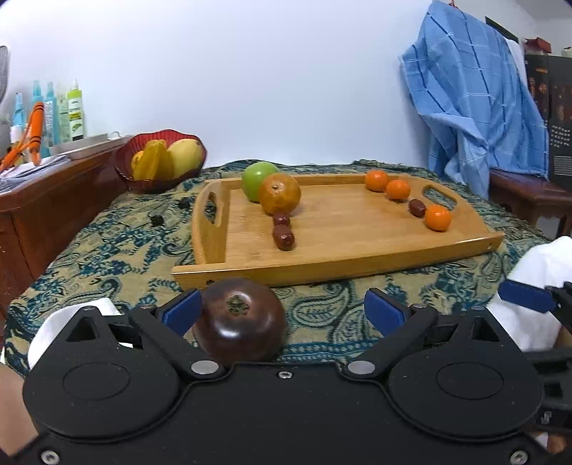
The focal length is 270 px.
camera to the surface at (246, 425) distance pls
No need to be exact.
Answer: Depth: 4 centimetres.
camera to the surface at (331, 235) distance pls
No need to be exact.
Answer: Depth: 30 centimetres.
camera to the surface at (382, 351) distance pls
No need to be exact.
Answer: Depth: 7 centimetres.
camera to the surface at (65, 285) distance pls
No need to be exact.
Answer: Depth: 22 centimetres.
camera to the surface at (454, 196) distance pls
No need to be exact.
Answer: Depth: 34 centimetres.
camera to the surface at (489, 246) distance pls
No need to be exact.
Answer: Depth: 26 centimetres.
